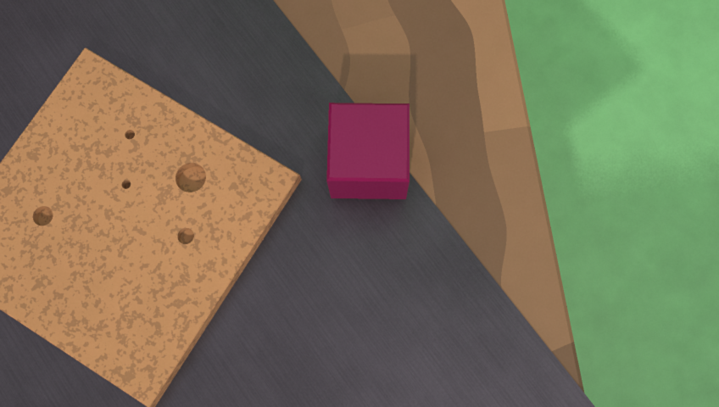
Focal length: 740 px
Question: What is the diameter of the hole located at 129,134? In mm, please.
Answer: about 5 millimeters

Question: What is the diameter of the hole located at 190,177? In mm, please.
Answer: about 14 millimeters

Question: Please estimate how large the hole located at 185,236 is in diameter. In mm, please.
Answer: about 7 millimeters

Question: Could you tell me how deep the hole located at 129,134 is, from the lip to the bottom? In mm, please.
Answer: about 6 millimeters

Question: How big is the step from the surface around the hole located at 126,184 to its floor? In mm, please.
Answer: about 7 millimeters

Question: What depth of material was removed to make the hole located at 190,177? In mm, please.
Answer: about 7 millimeters

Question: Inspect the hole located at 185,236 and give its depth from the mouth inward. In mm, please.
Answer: about 5 millimeters

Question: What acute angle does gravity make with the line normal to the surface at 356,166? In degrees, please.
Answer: about 0 degrees

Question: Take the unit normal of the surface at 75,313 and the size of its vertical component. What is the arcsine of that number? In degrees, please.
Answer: about 90 degrees

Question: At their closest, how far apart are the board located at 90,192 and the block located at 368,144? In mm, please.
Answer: about 14 millimeters

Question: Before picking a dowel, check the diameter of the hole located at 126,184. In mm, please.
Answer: about 4 millimeters

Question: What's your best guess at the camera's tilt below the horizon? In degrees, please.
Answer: about 77 degrees

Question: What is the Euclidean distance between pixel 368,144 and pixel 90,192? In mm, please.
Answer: about 129 millimeters

